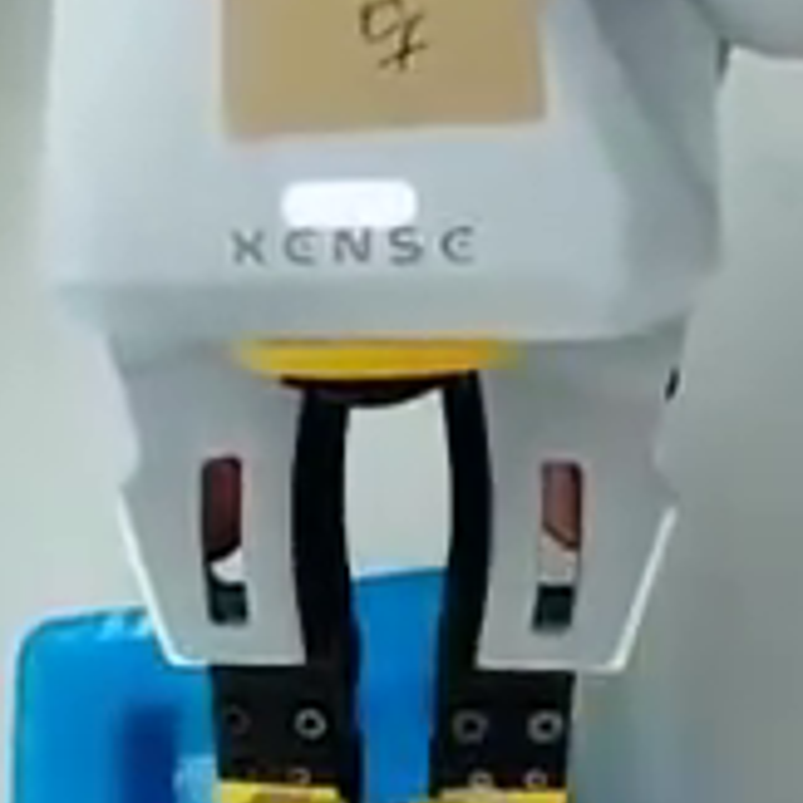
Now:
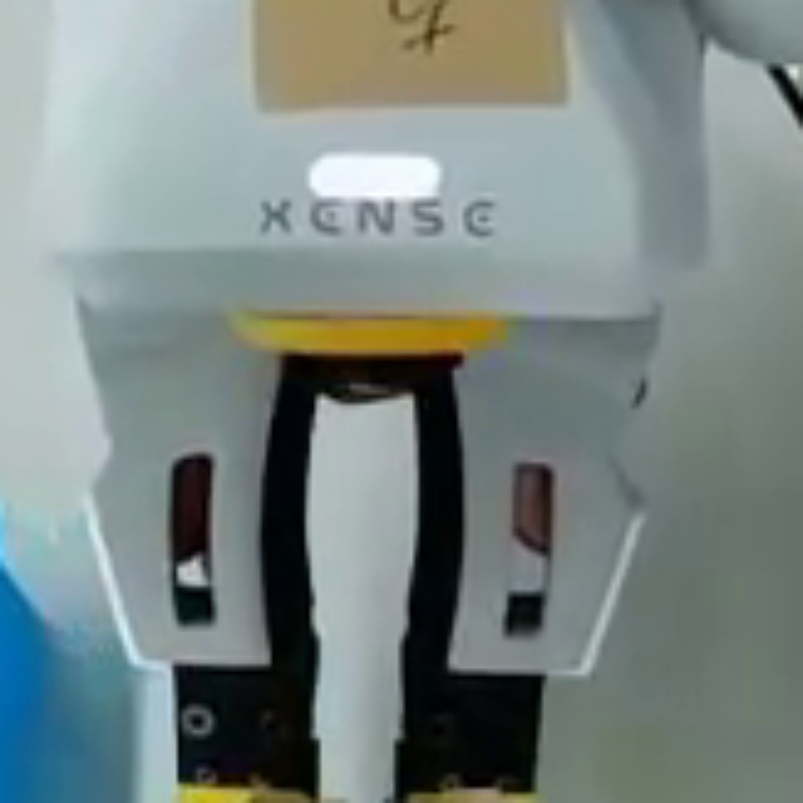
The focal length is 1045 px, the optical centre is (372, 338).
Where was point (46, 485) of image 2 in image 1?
hidden
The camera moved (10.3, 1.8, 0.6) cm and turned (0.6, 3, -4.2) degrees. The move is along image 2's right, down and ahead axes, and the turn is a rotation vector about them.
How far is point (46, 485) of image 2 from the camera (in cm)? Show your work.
In image 1: hidden, so can't triangulate
Estimated depth ~ 28.6 cm
